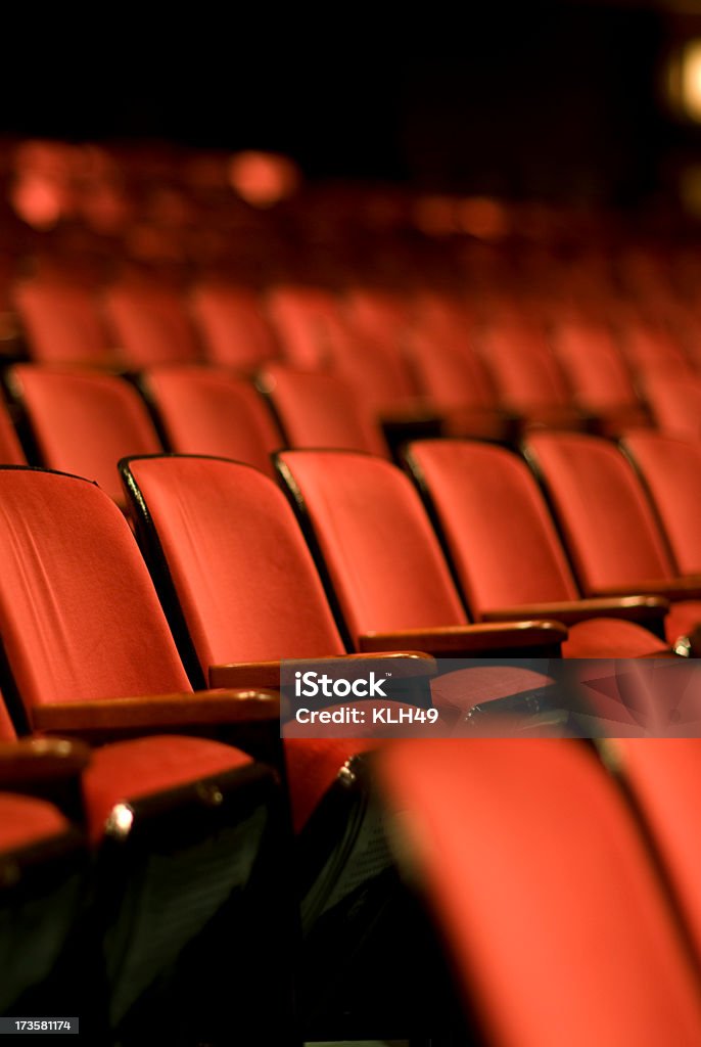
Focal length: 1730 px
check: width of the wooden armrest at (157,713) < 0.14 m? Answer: yes
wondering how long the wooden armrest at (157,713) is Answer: It's 0.4 m long.
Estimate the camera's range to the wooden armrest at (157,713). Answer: Around 2.9 m.
